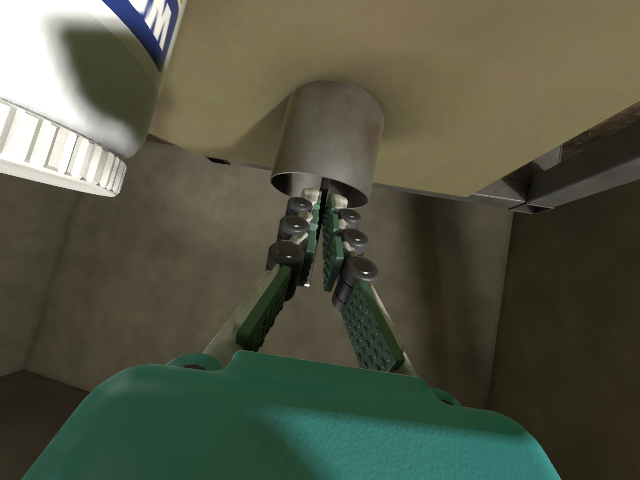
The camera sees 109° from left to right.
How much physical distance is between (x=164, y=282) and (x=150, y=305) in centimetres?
27.2

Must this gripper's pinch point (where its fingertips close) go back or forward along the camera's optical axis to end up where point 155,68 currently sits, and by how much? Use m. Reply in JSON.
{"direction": "back", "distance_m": 0.055}

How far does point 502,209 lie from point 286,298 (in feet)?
8.466

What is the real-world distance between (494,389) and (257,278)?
2233 millimetres

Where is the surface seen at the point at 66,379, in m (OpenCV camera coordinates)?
(-2.632, 1.448, 2.363)

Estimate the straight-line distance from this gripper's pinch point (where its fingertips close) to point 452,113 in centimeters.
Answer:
13.6

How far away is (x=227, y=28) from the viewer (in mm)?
147

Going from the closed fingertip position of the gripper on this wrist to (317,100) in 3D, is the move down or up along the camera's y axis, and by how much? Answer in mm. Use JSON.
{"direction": "up", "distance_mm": 89}

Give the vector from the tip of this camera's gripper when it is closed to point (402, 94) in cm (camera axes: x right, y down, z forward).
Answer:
(6.1, -9.4, 2.1)

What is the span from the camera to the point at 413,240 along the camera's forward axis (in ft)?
6.930

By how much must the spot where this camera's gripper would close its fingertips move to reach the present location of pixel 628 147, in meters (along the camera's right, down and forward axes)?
(0.279, -0.069, 0.058)

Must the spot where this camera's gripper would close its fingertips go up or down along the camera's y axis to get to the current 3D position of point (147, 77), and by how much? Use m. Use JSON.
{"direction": "up", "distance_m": 0.050}

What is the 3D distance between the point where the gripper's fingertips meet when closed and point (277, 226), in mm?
2179

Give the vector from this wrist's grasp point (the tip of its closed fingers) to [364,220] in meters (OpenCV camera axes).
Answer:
(0.427, -0.173, 2.038)

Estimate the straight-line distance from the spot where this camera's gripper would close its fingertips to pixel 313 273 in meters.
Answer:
2.066

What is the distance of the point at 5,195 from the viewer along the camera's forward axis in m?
2.072

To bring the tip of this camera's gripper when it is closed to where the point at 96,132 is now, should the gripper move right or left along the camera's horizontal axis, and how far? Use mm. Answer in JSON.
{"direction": "left", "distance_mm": 79}

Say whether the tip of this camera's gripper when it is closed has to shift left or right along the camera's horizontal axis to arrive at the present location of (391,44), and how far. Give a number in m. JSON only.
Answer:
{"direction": "right", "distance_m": 0.041}

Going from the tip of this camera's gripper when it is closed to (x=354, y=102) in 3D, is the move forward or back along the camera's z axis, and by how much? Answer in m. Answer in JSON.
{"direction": "forward", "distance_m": 0.020}

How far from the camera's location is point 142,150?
2569mm
